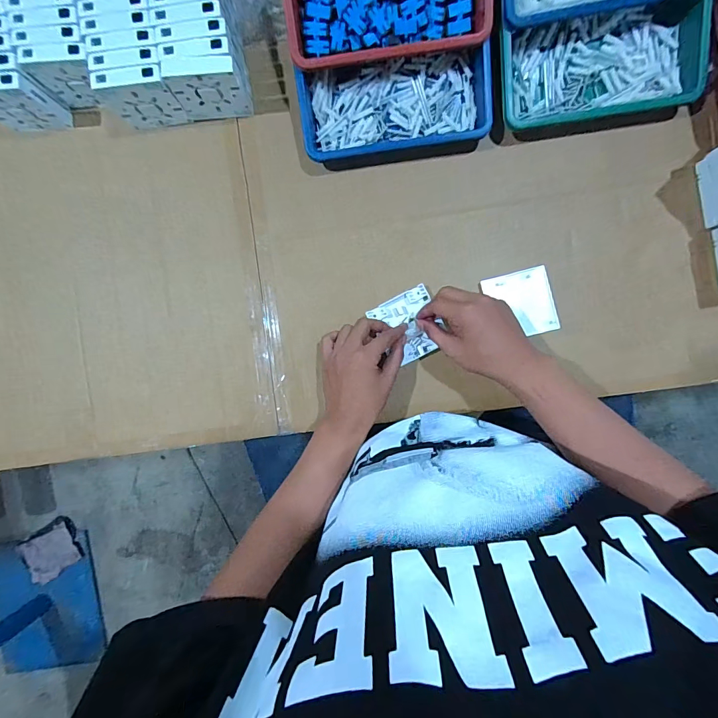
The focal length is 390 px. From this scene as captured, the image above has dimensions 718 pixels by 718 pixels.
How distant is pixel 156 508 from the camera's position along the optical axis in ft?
4.310

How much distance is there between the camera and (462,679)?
0.192 meters

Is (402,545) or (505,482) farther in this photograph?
(505,482)

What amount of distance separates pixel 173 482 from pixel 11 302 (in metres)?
0.901

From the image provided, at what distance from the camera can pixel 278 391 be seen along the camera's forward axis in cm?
54.4

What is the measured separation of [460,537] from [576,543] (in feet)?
0.239

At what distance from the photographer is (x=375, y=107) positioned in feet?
1.689

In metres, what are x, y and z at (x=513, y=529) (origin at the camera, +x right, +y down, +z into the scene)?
(0.109, 0.120, 0.274)

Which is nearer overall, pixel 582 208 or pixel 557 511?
pixel 557 511

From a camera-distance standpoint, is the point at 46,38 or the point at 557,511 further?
the point at 46,38

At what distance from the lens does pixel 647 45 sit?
48.2cm

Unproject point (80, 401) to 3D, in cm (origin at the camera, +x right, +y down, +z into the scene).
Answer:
(-40.3, 6.2, 56.3)

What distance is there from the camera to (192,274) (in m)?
0.564

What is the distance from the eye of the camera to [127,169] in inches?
22.65

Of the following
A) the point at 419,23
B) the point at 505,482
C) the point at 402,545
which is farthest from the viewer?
the point at 419,23

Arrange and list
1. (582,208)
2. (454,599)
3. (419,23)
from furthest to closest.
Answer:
1. (582,208)
2. (419,23)
3. (454,599)

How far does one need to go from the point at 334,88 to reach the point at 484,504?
530 millimetres

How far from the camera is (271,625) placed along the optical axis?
29.0cm

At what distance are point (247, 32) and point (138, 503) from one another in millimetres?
1349

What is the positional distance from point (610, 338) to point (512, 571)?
0.393 metres

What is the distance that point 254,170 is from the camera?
0.542 meters

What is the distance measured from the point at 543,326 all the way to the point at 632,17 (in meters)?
0.390

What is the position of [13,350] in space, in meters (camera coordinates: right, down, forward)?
(-0.501, -0.013, 0.563)
